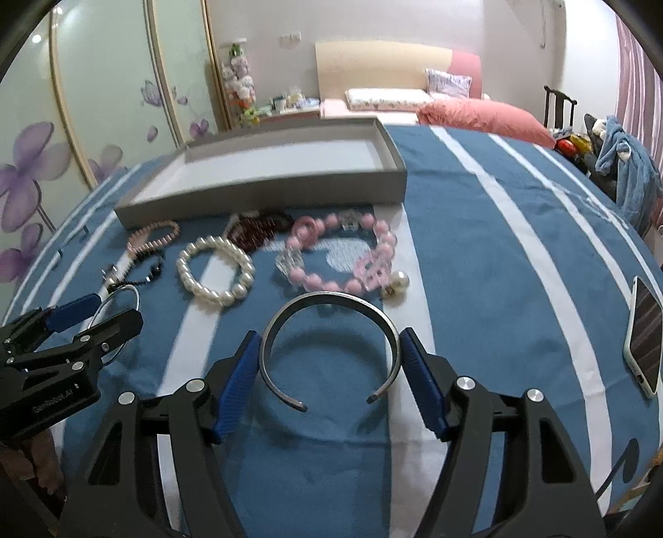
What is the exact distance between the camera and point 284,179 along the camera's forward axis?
7.86 inches

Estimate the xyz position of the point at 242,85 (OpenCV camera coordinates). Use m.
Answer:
(-0.720, -1.483, 1.588)

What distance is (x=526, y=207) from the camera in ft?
0.70

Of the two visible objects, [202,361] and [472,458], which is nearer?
[472,458]

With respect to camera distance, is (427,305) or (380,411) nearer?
(380,411)

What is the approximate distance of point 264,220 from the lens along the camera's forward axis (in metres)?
0.21

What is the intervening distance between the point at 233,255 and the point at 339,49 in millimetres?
2219

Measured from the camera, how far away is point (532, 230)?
187 millimetres

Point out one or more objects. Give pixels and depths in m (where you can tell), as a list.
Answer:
- pink chunky bracelet [385,244]
- open grey metal cuff [327,299]: 0.137 m
- phone [644,335]
- blue striped cloth [497,269]: 0.161 m

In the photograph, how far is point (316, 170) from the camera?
27.6 centimetres

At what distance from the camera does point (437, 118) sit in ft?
3.46

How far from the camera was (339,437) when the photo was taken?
101 millimetres

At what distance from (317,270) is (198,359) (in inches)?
3.86

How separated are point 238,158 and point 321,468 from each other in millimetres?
379

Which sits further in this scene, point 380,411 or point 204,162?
point 204,162

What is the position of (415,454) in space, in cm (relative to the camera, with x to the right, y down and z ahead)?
(3.9, 8.6, 9.1)

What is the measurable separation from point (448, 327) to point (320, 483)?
4.30 inches

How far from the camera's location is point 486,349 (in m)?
0.12
